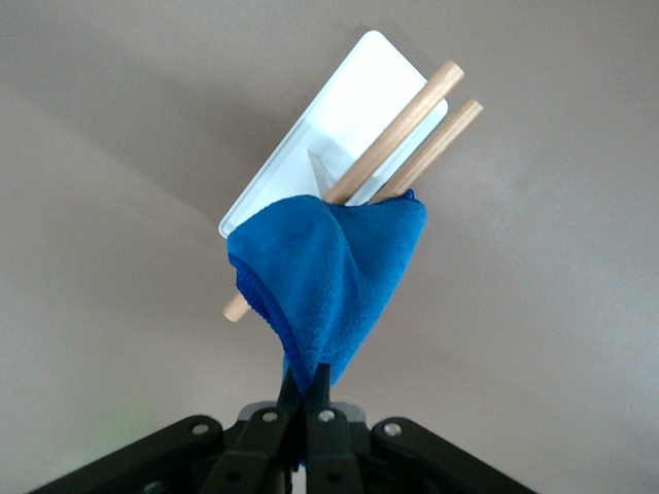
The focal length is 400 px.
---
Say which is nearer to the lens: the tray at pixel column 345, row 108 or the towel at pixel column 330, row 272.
towel

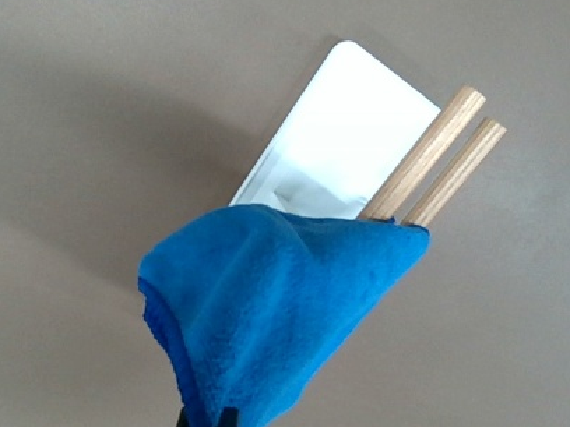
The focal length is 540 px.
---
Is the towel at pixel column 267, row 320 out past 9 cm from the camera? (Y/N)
Y

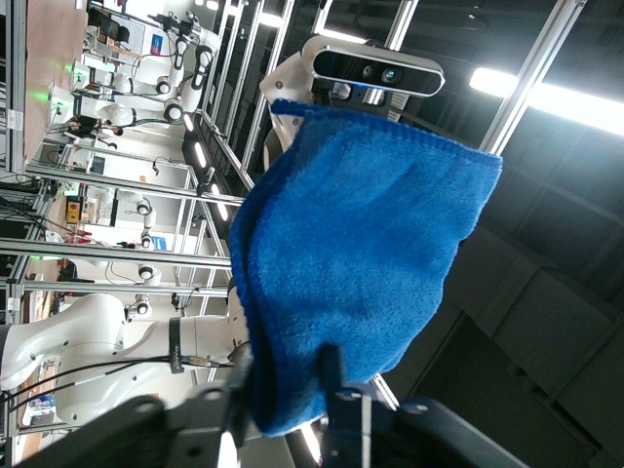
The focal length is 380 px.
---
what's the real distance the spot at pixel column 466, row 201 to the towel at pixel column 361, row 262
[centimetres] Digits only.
5.2

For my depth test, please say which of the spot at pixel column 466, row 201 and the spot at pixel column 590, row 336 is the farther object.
spot at pixel column 590, row 336

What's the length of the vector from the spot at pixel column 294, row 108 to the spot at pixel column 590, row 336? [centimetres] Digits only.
234.8

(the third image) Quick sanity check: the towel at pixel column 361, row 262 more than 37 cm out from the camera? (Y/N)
N

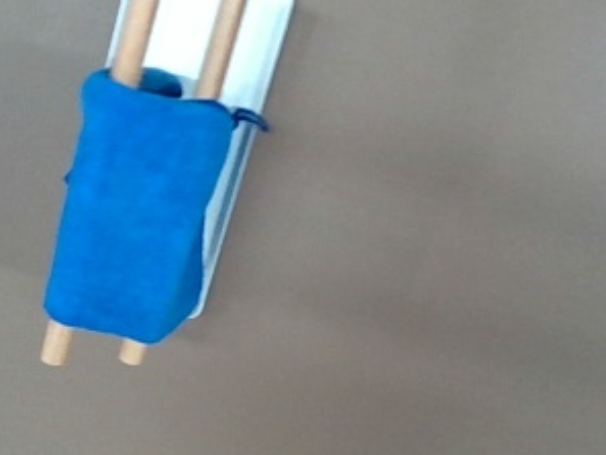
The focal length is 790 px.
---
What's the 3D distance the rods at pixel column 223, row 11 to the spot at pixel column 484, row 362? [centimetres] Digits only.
32.9

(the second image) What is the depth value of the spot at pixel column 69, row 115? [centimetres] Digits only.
36.6

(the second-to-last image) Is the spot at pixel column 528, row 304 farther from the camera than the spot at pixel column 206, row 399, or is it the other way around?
spot at pixel column 528, row 304

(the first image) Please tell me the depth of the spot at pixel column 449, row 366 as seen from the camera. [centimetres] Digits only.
55.7

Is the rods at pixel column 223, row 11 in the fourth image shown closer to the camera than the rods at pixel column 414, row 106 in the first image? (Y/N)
N

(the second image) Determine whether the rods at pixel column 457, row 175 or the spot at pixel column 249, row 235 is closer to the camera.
spot at pixel column 249, row 235

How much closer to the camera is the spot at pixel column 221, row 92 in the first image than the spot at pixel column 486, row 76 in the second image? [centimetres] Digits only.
7.8

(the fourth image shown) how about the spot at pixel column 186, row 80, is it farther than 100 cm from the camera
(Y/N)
N

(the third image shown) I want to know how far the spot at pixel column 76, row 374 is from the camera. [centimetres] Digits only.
66.2

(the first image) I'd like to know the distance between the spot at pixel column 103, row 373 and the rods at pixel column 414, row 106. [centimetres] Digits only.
46.1

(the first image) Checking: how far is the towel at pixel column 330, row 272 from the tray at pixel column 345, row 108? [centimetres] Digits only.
25.6

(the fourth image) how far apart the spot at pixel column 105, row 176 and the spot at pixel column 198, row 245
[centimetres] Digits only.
8.5

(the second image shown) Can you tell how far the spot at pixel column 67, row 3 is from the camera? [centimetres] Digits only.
34.5

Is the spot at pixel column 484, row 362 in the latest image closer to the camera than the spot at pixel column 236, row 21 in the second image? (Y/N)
N

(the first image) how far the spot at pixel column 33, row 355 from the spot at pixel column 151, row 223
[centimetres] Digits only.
22.1

